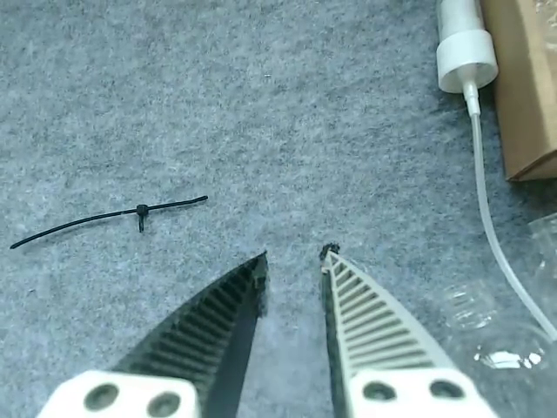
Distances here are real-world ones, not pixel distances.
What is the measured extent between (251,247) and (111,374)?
10.9 cm

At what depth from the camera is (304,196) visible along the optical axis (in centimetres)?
18.4

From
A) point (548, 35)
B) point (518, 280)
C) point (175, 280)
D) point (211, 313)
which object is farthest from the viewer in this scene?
point (175, 280)

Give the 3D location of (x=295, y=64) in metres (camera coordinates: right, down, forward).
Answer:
(0.009, -0.072, 0.196)

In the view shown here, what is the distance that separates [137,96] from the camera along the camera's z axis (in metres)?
0.21

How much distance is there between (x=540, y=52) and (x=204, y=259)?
0.16m

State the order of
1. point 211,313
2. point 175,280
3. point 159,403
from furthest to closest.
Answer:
point 175,280 → point 211,313 → point 159,403

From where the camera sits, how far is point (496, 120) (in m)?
0.17

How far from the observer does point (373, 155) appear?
0.18 meters

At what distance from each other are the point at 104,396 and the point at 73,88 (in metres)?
0.20

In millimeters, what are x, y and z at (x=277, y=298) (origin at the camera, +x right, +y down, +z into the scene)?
(0, 40, 178)

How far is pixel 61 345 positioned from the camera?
0.646ft

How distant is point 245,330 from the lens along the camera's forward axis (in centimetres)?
11.5

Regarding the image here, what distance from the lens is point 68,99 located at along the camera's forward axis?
221mm

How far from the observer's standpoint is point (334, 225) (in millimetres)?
178

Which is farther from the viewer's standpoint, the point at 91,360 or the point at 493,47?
the point at 91,360

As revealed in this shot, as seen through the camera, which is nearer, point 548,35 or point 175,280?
point 548,35

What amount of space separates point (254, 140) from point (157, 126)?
0.176ft

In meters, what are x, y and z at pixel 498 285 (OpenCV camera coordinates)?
(0.090, 0.031, 0.161)

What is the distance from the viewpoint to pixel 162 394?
7.4cm

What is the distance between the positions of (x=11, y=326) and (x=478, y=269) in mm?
228

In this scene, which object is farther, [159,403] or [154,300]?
[154,300]

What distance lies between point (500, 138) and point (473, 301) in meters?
0.07
